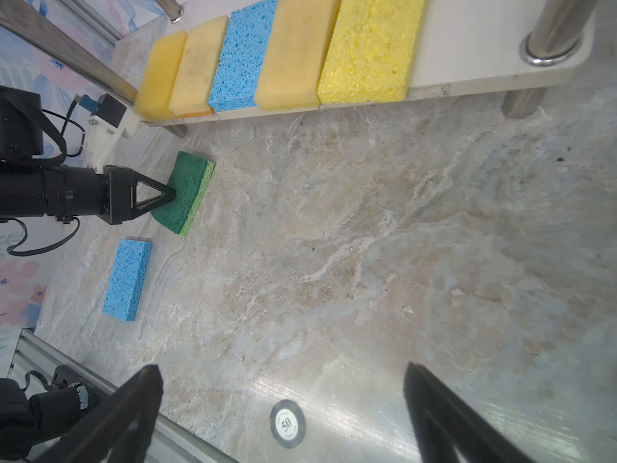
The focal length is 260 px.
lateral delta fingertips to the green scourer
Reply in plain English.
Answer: It's 13.9 cm to the left.
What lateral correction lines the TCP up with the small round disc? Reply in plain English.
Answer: Roughly 0.7 cm to the right.
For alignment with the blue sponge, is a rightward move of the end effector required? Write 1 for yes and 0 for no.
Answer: 0
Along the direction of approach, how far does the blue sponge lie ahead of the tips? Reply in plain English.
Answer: The blue sponge: 28.8 cm.
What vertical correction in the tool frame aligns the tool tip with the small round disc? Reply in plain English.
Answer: Moving 19.8 cm down aligns it.
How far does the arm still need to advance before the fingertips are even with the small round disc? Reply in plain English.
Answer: About 9.3 cm.
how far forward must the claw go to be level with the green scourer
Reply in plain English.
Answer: Looks like 32.1 cm.
